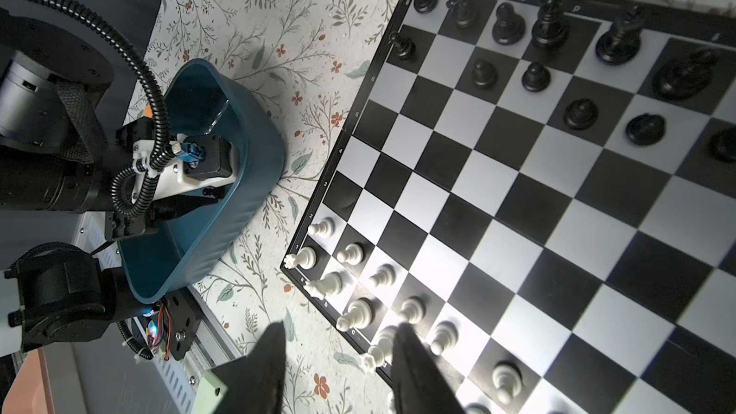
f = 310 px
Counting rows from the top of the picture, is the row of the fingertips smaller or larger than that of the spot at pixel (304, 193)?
larger
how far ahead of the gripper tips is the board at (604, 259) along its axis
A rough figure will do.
7 centimetres
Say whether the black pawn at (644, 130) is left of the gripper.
no
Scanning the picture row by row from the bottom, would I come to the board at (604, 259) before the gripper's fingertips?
no
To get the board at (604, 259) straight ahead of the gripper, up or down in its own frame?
down
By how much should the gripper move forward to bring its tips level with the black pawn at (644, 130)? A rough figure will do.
9 centimetres
